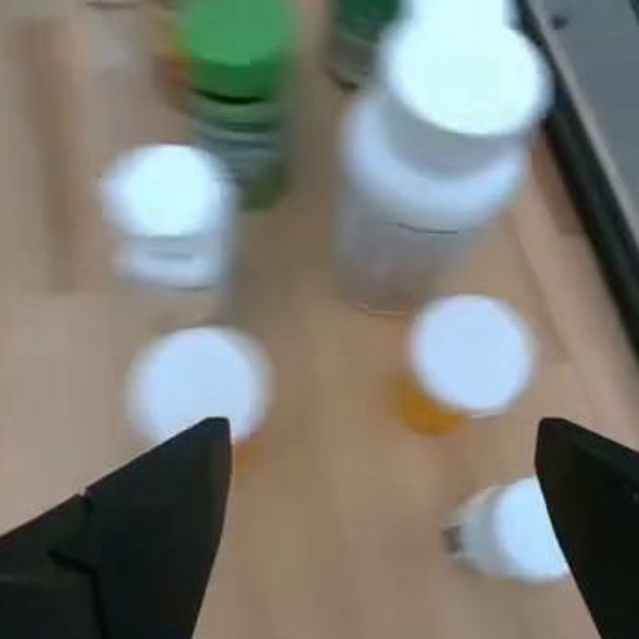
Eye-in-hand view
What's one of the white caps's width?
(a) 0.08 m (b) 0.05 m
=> b
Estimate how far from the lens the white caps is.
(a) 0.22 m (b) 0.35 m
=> a
